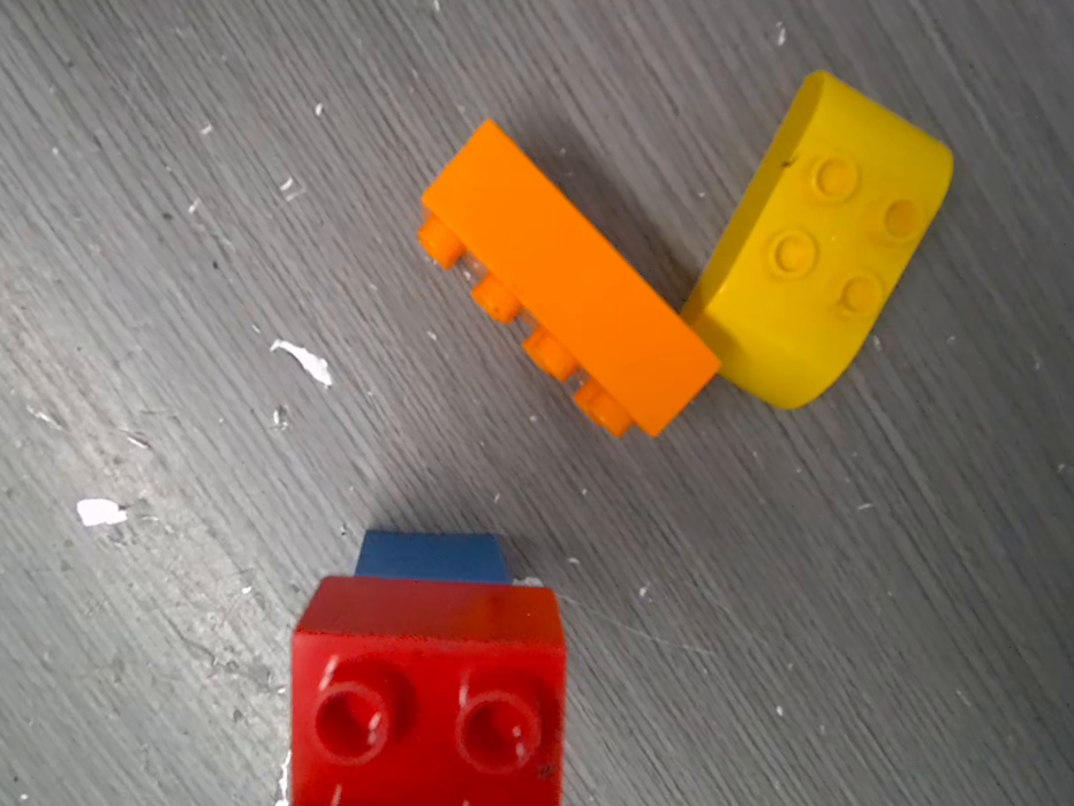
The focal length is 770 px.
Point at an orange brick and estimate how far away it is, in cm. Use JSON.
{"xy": [564, 273], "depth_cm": 14.5}
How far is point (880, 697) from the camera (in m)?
0.187
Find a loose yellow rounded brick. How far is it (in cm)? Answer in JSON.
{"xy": [822, 243], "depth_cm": 15.5}
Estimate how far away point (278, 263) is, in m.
0.177
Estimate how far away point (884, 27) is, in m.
0.170
